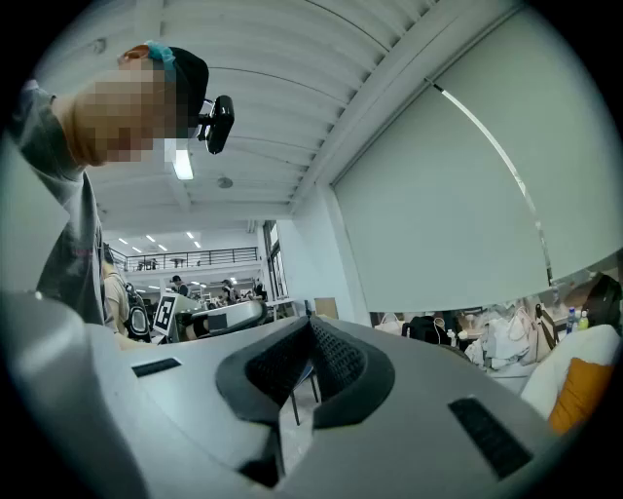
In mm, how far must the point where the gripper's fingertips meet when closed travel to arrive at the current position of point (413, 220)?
1359

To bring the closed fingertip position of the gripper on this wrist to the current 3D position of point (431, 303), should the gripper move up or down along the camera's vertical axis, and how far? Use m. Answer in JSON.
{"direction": "down", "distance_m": 0.421}

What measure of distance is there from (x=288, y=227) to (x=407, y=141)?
8.451ft

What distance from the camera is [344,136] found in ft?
4.451

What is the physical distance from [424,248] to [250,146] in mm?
2053

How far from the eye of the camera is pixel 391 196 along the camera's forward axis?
125.7 centimetres

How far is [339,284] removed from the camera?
5.775ft

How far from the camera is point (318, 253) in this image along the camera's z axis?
83.87 inches

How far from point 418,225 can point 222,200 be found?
8.895 feet

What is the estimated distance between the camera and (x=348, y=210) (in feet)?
5.895

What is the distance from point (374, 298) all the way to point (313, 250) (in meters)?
1.112

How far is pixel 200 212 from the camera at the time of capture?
2.054m

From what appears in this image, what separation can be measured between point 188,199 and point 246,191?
0.913 metres

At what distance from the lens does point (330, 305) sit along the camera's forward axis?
196.0 cm

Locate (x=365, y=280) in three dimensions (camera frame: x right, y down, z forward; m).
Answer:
(0.638, 0.394, 1.644)

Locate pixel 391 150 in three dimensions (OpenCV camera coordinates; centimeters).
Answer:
(77.6, -92.6, 116.3)

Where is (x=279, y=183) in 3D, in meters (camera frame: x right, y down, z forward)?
(-0.499, -1.004, 2.209)

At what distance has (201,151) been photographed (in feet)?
4.150

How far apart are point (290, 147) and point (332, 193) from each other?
82.4 cm

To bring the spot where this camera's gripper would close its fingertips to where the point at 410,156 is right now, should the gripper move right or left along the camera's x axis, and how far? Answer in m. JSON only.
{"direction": "right", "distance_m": 0.872}

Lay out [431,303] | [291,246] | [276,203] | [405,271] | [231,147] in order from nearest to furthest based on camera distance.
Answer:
[431,303] → [405,271] → [231,147] → [276,203] → [291,246]

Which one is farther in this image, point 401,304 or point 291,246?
point 291,246

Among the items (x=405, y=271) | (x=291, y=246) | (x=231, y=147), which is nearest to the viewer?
(x=405, y=271)

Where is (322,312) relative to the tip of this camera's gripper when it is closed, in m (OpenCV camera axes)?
(0.185, 0.964, 2.052)

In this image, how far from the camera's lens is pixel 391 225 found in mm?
1299

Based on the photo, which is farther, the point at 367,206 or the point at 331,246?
the point at 331,246

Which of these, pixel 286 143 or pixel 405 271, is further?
pixel 286 143
